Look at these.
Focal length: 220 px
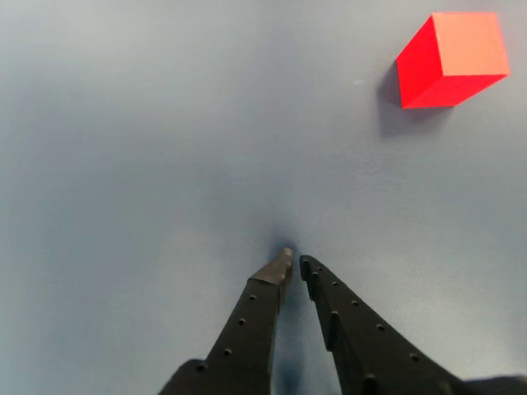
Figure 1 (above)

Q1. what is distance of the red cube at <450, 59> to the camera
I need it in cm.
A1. 9.7cm.

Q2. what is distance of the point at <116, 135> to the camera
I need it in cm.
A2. 13.1cm.

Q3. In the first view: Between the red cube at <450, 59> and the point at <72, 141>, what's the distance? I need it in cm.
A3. 20.8cm.

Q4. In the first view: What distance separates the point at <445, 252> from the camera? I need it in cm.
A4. 11.7cm.

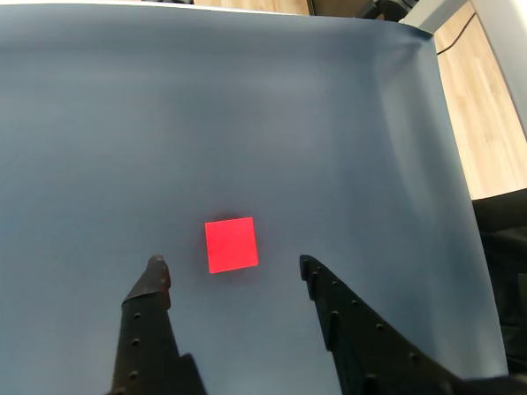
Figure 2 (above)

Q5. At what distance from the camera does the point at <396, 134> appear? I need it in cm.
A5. 23.9cm.

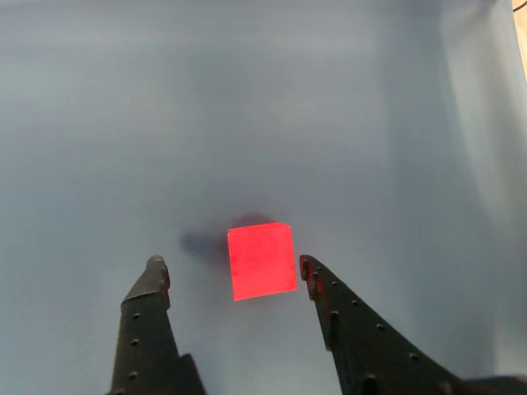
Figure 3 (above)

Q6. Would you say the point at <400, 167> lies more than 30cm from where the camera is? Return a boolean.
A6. False

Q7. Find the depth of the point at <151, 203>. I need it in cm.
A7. 15.0cm.

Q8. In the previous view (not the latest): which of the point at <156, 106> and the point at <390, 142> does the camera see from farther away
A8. The point at <390, 142>.

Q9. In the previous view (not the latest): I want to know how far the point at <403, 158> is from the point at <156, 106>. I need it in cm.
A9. 25.3cm.

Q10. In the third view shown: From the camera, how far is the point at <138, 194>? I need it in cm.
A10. 14.9cm.

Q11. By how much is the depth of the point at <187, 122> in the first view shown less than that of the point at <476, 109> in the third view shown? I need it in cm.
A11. 4.9cm.

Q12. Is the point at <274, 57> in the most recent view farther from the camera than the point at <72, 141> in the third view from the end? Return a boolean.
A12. True

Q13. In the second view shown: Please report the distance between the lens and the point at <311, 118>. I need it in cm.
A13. 22.2cm.

